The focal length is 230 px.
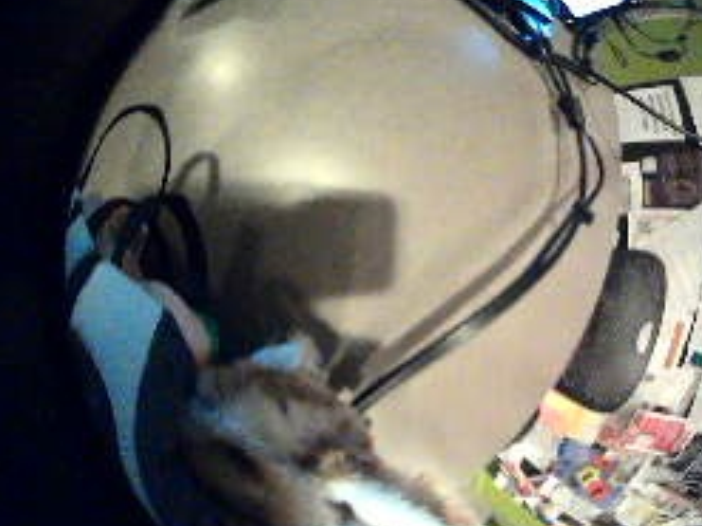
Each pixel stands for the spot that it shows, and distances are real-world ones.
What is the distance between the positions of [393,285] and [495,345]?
8.6 centimetres

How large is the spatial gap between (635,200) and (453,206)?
797mm

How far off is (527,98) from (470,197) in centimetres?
8.8

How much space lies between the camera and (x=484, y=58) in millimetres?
80

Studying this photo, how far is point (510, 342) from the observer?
122mm

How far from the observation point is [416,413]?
0.386ft

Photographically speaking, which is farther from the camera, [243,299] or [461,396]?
[461,396]

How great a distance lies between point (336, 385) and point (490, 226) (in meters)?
0.107

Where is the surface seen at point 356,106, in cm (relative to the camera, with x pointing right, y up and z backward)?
(-0.2, 6.0, -7.9)

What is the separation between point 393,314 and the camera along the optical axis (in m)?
0.098

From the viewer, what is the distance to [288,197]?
0.081m

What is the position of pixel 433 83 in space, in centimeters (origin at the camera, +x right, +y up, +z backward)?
(3.0, 8.3, -8.1)

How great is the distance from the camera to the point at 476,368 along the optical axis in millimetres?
120

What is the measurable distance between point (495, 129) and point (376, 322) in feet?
0.376

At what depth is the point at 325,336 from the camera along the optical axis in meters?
0.092

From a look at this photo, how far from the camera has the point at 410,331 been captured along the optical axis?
0.330ft

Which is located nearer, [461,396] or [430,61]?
[430,61]

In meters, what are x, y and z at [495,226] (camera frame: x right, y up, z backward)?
(0.073, 0.019, -0.101)

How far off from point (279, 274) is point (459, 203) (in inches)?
3.18

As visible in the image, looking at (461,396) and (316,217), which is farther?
(461,396)

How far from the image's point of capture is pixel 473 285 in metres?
0.104
